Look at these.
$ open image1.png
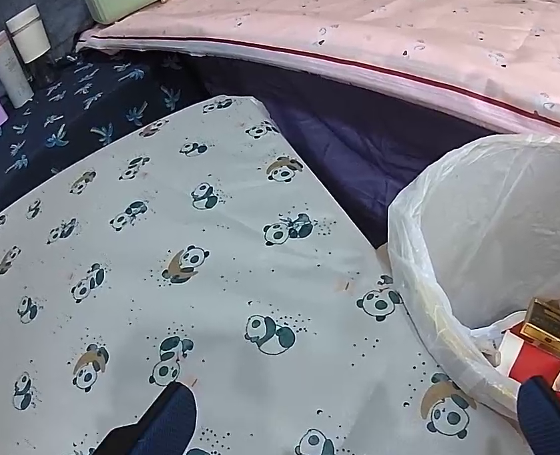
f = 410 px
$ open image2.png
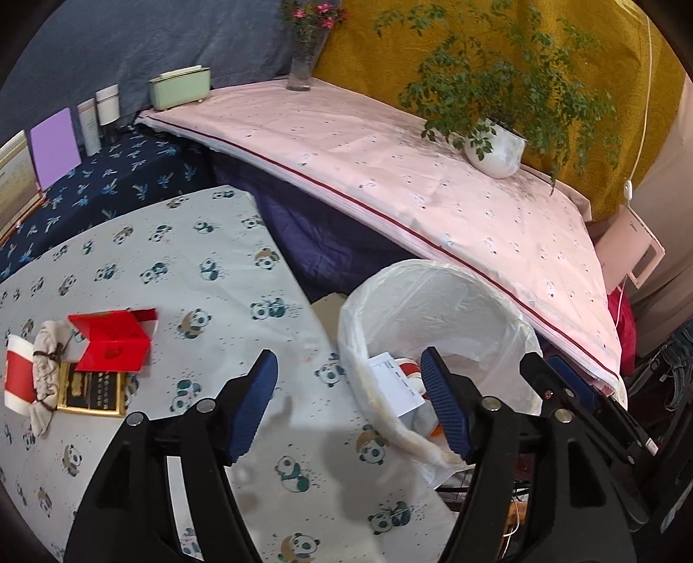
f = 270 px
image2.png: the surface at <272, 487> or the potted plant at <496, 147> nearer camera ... surface at <272, 487>
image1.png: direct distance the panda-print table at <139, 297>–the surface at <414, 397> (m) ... 0.20
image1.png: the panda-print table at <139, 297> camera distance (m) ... 0.28
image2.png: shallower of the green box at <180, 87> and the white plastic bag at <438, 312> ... white plastic bag
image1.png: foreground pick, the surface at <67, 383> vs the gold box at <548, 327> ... surface at <67, 383>
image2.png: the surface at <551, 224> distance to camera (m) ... 0.50
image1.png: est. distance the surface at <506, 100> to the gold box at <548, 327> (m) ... 0.22
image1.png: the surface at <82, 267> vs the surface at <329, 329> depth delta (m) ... 0.09
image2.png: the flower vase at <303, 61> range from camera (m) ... 0.74
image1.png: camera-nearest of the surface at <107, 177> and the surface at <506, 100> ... surface at <506, 100>
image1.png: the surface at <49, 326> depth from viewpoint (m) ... 0.29
